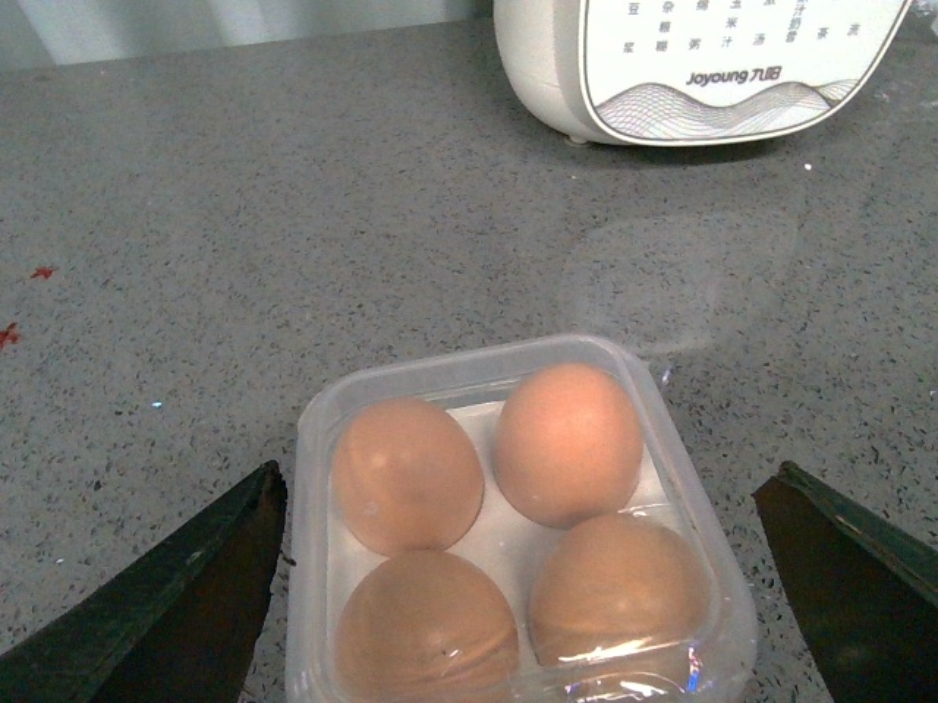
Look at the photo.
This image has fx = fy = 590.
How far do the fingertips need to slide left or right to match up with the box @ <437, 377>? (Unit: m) left: 0.017 m
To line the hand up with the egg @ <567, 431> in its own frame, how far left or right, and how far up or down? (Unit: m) right: 0.017 m, down: 0.021 m
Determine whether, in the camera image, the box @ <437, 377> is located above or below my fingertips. above
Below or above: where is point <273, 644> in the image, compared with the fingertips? below
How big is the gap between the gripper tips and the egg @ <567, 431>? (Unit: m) 0.050 m
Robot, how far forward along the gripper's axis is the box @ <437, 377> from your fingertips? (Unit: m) 0.058 m
